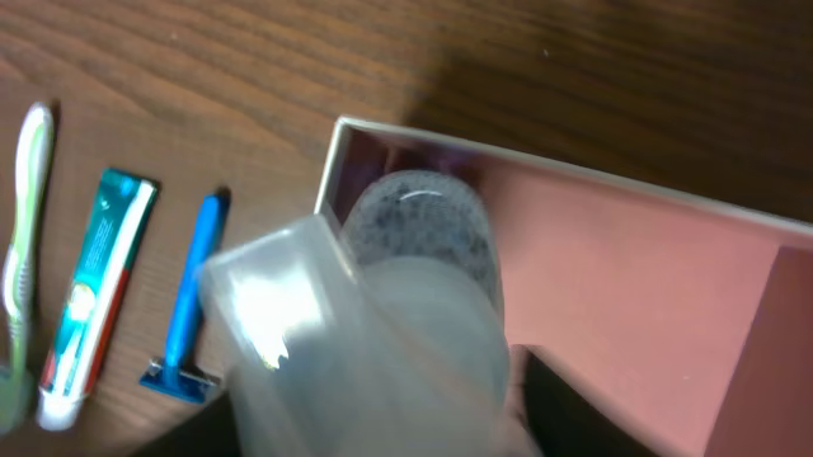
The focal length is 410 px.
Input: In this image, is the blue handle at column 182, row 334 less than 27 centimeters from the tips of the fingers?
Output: Yes
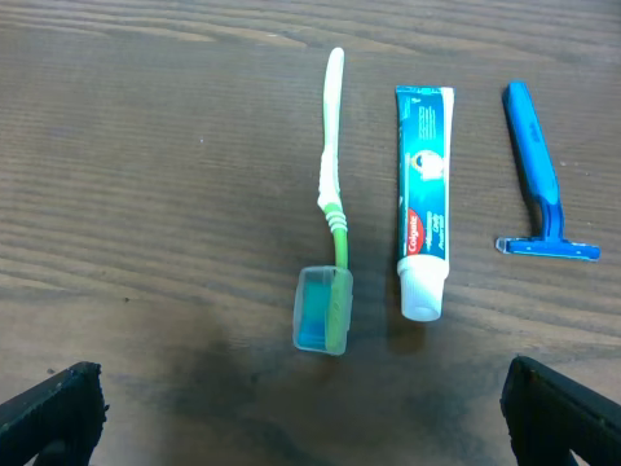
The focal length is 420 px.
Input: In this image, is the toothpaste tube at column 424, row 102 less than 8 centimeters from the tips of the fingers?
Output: No
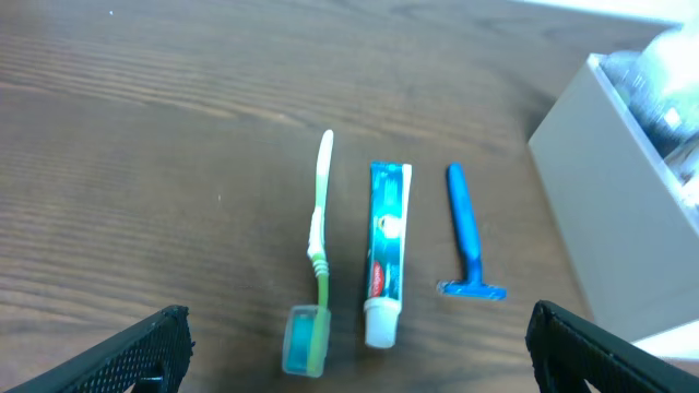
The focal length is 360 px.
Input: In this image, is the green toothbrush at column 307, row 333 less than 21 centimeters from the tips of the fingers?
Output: Yes
